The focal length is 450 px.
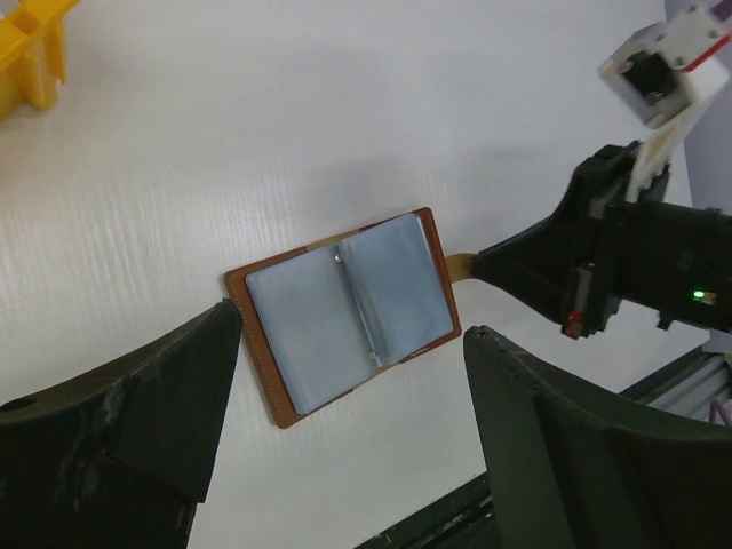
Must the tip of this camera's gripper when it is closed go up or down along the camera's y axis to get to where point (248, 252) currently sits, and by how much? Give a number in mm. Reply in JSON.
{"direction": "up", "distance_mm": 36}

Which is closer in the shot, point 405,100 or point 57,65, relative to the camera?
point 57,65

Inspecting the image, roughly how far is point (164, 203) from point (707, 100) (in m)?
0.271

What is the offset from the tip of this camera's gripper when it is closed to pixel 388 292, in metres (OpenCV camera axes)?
(0.020, -0.010, 0.168)

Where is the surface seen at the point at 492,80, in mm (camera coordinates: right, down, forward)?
(112, -182, 406)

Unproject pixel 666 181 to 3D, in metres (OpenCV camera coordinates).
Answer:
(0.164, -0.055, 0.245)

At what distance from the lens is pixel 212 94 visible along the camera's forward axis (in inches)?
10.65

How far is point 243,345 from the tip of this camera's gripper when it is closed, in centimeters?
14.3

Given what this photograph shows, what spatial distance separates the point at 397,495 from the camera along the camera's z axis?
0.328 meters

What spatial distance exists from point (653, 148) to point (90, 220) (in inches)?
11.17

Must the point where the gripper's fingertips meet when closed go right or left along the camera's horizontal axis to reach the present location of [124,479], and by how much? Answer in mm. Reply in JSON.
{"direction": "left", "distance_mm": 38}

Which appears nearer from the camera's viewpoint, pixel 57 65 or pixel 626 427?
pixel 626 427

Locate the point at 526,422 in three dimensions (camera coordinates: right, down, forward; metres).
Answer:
(0.032, 0.029, 0.090)

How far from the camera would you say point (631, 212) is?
0.225m

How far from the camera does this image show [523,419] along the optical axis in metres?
0.093

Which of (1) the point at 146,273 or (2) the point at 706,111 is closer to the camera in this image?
(1) the point at 146,273

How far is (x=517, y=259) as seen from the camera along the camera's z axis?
0.966ft

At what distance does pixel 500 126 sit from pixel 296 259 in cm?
24.2

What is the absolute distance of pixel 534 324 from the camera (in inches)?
16.48

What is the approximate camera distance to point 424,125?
14.15 inches

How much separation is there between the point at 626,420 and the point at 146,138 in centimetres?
26.4

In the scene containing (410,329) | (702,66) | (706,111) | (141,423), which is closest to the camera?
(141,423)

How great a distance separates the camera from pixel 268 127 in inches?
11.36

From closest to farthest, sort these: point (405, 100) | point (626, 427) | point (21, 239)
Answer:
point (626, 427) < point (21, 239) < point (405, 100)

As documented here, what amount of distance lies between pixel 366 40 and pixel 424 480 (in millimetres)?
337

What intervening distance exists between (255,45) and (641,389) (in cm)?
53.4

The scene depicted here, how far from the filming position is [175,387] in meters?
0.102
